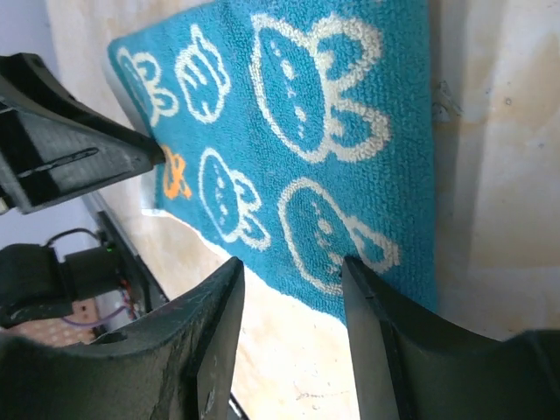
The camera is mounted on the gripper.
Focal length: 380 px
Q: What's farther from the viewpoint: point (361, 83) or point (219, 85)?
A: Point (219, 85) lies farther out.
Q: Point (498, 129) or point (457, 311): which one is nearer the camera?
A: Point (498, 129) is the nearer one.
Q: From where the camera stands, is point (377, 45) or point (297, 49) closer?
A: It's point (377, 45).
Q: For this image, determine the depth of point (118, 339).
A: Around 74 millimetres.
